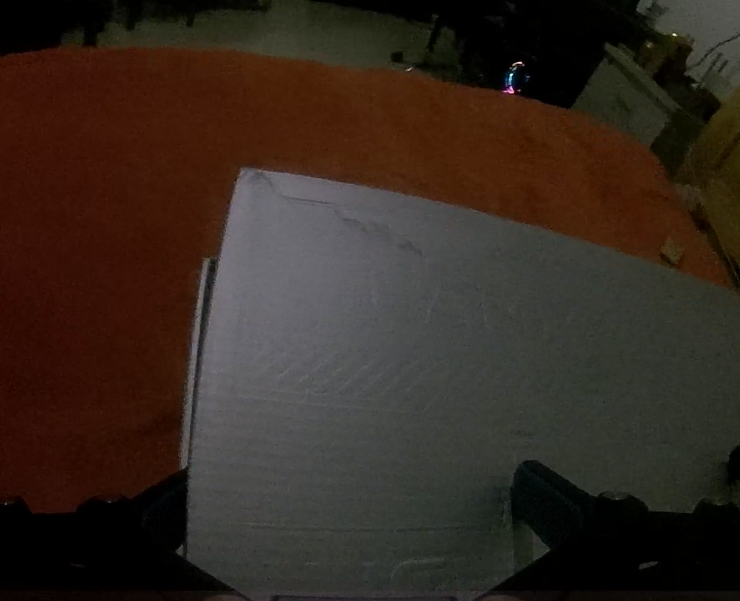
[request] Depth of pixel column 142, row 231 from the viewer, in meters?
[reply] 0.394 m
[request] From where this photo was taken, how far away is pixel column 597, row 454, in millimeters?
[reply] 156 mm
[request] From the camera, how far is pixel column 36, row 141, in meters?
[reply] 0.447 m
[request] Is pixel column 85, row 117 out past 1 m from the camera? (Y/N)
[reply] N
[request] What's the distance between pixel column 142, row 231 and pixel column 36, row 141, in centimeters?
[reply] 24.7 cm
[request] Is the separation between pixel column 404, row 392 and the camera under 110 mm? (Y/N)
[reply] N
